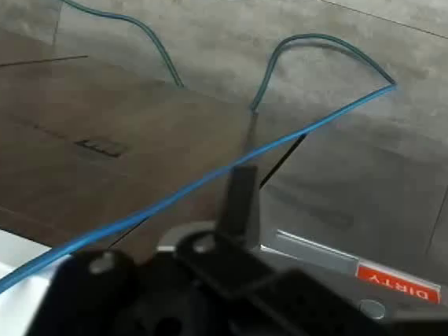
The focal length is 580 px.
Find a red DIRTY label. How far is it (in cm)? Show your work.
Position in the image: (420, 289)
Edge pixels: (356, 268), (439, 296)
Size in the image = sqrt((439 - 356)**2 + (296 - 268)**2) = 88 px
Physical size ~ 7.8 cm
Distance = focal length * physical size / size in the image = 580 * 7.8 / 88 = 51.4 cm
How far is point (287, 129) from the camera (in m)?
1.11
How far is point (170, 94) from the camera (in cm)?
109.0
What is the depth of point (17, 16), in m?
1.26
